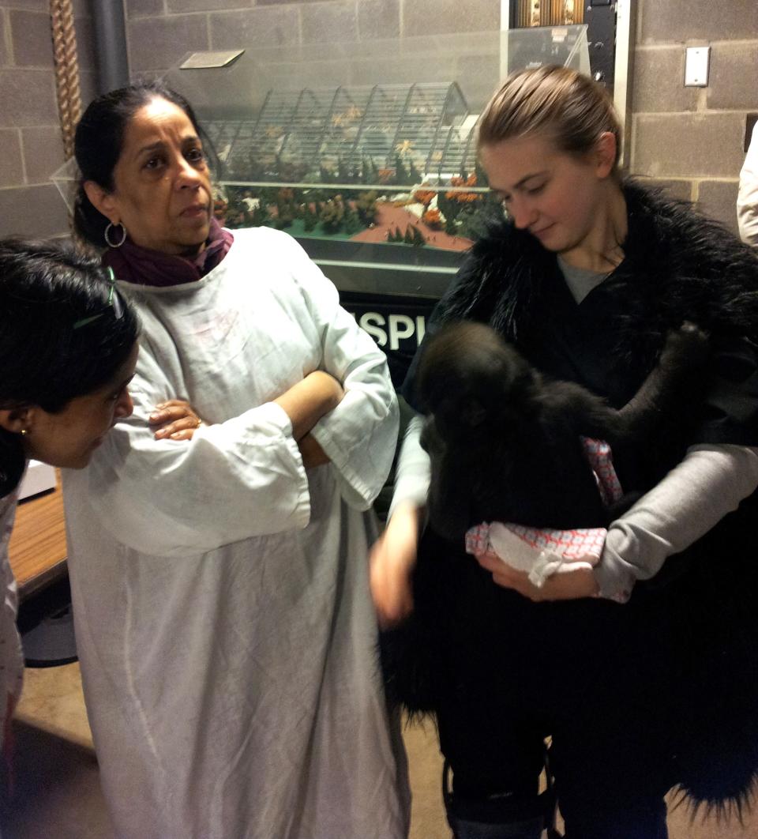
Before I pick it up, is the baby gorilla at [527, 430] wider than 0.1 m? (Y/N) Answer: Y.
Which one is deeper in the image, the baby gorilla at [527, 430] or the purple scarf at [167, 263]? Answer: The purple scarf.
So how long's the glass display case at [364, 156]? Roughly is fine. Answer: 1.2 m.
